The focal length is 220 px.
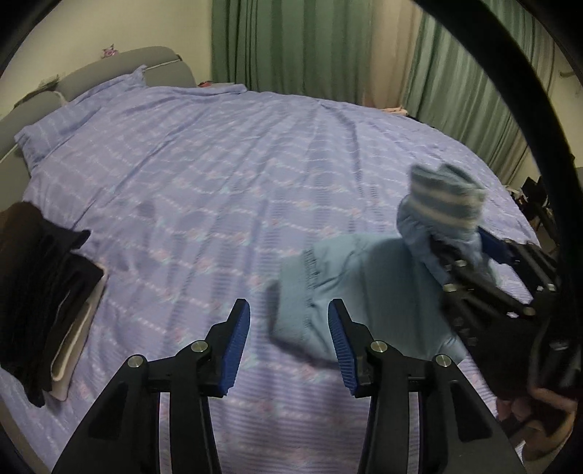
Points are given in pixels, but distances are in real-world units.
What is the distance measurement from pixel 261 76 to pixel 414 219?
197.2cm

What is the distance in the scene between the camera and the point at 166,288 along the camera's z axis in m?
0.261

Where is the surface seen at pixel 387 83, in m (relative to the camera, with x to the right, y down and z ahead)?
(0.799, -1.304, 1.310)

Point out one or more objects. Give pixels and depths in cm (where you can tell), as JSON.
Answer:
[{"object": "elastic waistband", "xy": [306, 292], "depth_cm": 22.4}, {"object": "grey headboard", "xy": [120, 69]}, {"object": "lilac patterned bed cover", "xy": [204, 182], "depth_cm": 38.3}]

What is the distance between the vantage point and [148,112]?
0.519 m

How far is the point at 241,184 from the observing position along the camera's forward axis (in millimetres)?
382

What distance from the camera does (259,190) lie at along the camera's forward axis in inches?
14.67

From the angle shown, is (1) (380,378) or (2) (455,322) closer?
(1) (380,378)

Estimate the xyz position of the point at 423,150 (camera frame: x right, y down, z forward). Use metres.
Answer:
(0.472, -0.337, 0.623)

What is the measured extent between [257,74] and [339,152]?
163.1cm

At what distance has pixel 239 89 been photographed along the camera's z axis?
3.335 feet

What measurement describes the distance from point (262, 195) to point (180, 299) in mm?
208

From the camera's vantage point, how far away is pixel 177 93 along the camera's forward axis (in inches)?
25.69

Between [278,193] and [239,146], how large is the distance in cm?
20.4

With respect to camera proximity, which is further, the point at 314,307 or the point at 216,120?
the point at 216,120

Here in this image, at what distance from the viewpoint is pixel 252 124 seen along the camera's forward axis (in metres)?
0.589

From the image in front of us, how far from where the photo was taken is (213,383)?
0.201ft

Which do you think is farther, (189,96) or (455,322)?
(189,96)
